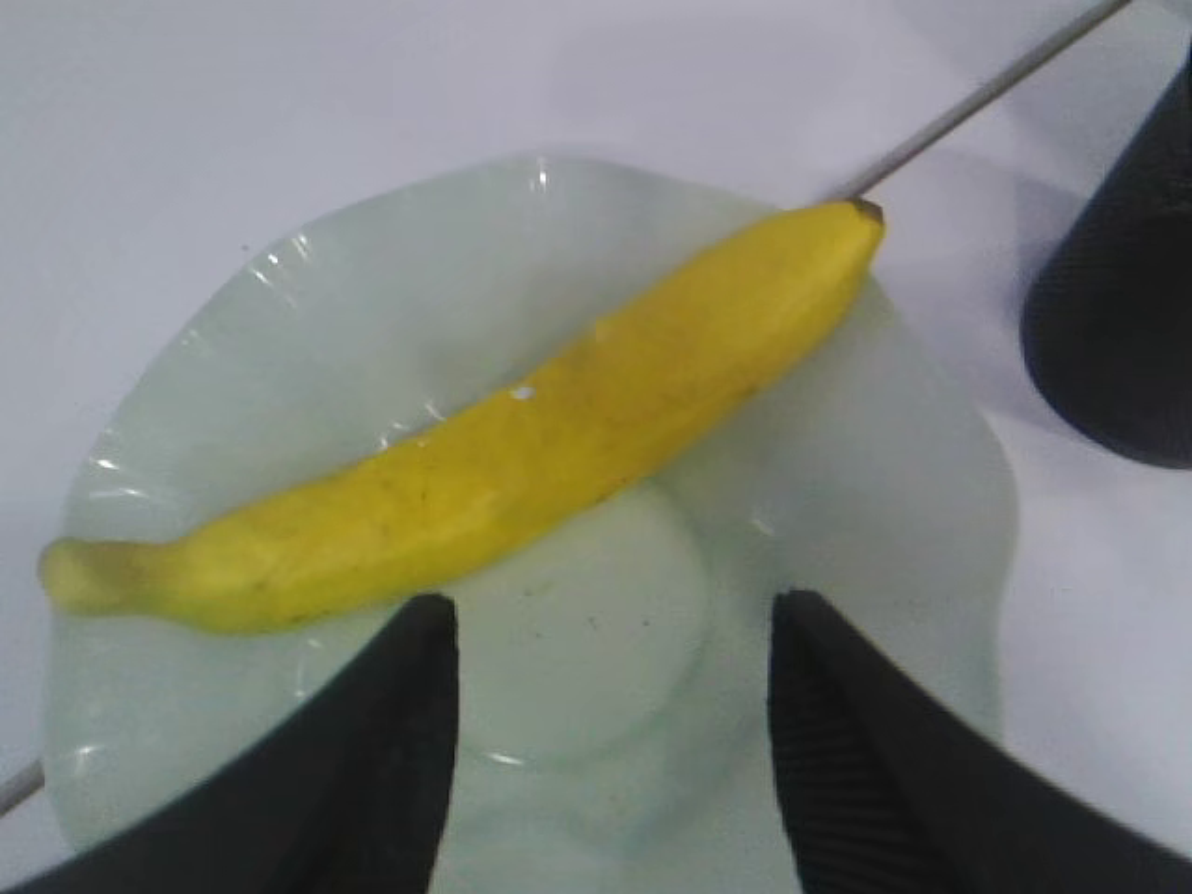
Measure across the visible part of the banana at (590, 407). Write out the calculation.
Physical span: about 17.4 cm
Endpoints: (141, 612), (862, 284)
Apparent span = sqrt((862 - 141)^2 + (612 - 284)^2) = 792 px
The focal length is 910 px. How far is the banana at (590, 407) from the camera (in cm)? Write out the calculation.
Distance from the camera = focal length * physical span / apparent span = 910 * 17.4 / 792 = 20.0 cm
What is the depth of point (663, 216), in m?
0.229
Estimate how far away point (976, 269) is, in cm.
27.6
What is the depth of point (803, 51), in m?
0.310
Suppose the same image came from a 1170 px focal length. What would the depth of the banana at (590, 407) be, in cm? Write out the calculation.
Distance from the camera = focal length * physical span / apparent span = 1170 * 17.4 / 792 = 25.7 cm
